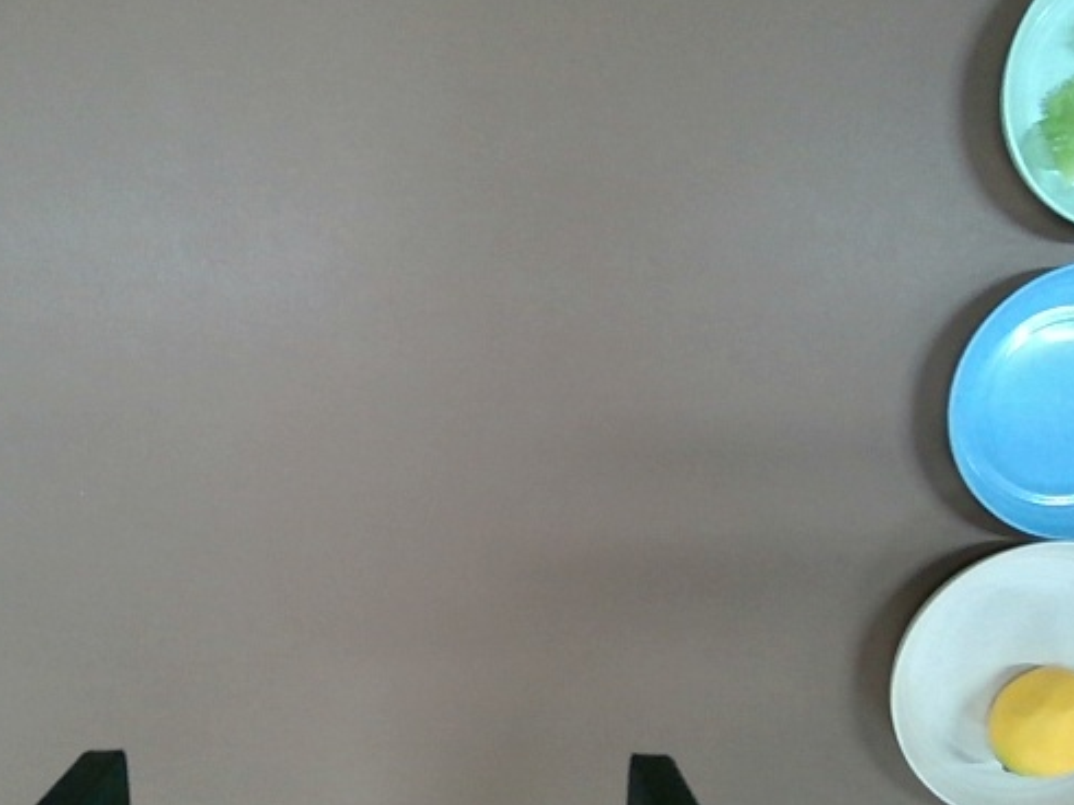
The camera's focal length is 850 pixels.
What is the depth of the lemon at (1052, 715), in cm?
61.3
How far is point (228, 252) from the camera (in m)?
0.611
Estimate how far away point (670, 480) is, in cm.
63.1
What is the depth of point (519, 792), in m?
0.681
